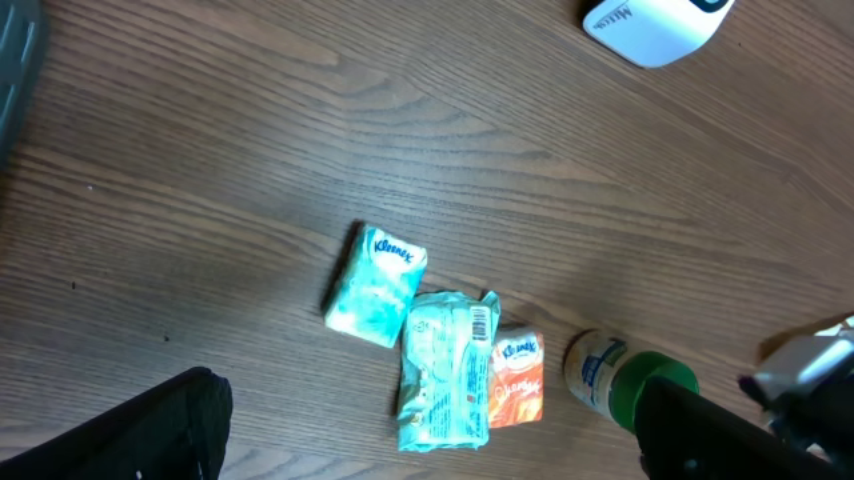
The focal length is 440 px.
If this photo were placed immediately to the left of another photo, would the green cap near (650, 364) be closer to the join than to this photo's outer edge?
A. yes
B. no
A
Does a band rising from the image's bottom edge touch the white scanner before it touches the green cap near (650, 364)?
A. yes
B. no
B
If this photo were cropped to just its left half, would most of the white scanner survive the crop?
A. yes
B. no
B
